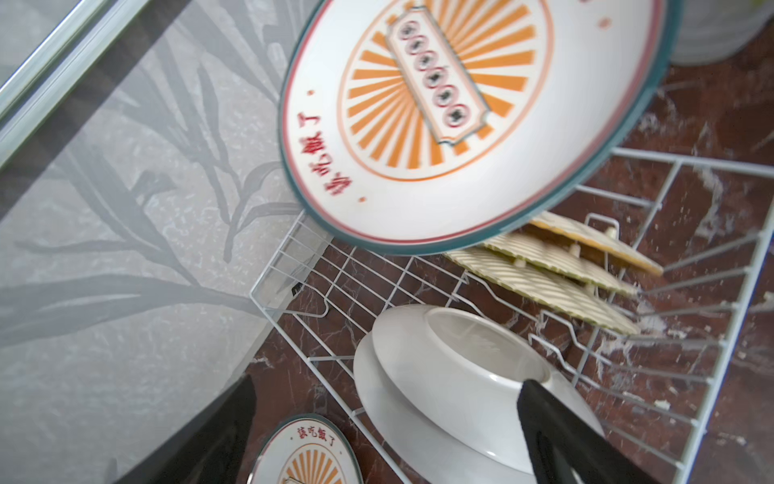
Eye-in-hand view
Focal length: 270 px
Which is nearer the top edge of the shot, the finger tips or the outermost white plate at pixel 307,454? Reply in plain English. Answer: The finger tips are closer to the top edge than the outermost white plate at pixel 307,454.
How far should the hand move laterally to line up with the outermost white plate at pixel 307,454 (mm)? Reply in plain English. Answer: The lateral move that lines the hand up with the outermost white plate at pixel 307,454 is 109 mm to the left.
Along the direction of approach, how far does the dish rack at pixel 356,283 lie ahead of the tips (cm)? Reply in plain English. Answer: The approach-axis offset between the TCP and the dish rack at pixel 356,283 is 32.5 cm.
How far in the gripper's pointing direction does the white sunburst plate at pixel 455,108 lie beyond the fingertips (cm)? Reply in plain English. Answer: The fingertips would draw even with the white sunburst plate at pixel 455,108 after a forward move of 9.9 cm.
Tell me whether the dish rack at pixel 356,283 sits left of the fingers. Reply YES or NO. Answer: YES.
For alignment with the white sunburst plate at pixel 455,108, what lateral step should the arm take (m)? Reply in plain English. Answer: The TCP must translate sideways to align with the white sunburst plate at pixel 455,108, by 0.038 m to the right.
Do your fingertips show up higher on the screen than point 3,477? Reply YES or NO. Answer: YES.
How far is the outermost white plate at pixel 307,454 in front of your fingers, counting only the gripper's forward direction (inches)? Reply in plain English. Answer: To be level with the outermost white plate at pixel 307,454, the gripper must still advance 5.9 in.
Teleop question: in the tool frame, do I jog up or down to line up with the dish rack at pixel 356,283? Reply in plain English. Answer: To aim directly at the dish rack at pixel 356,283, the end effector must shift, in its own frame, down.
